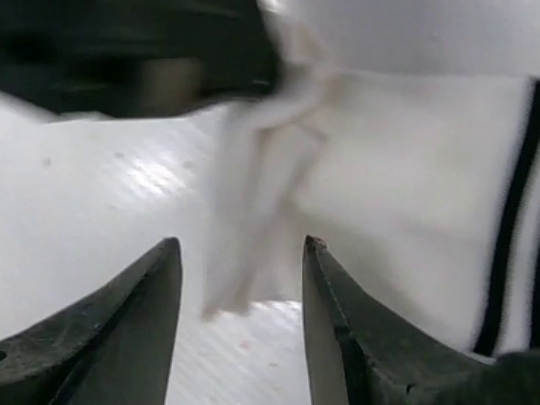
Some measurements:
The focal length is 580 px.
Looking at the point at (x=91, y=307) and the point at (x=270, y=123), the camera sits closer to the point at (x=91, y=307).
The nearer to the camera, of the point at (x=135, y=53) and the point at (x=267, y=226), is the point at (x=135, y=53).
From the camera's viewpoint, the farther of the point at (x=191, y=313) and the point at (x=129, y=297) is the point at (x=191, y=313).
